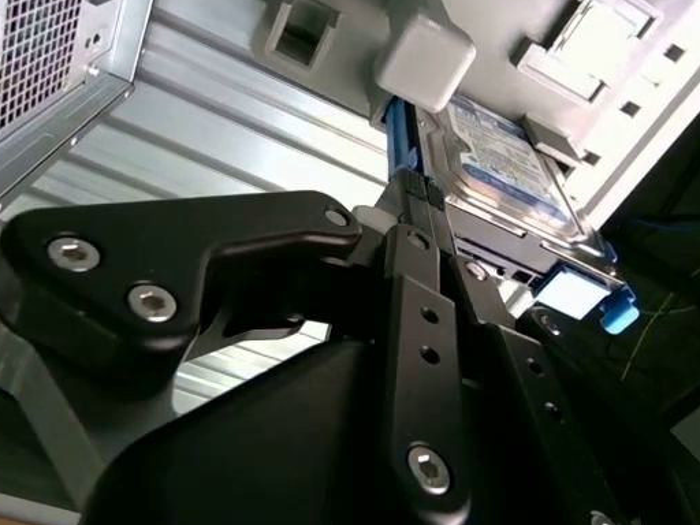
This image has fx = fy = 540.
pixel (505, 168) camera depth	262 mm.
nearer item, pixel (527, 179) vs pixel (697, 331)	Pixel (527, 179).
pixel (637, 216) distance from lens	1205 mm.
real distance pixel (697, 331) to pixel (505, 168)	1595 mm.
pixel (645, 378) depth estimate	1651 mm.
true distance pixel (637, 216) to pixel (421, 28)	1206 mm.
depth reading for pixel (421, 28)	180 mm.
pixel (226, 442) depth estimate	65 mm.
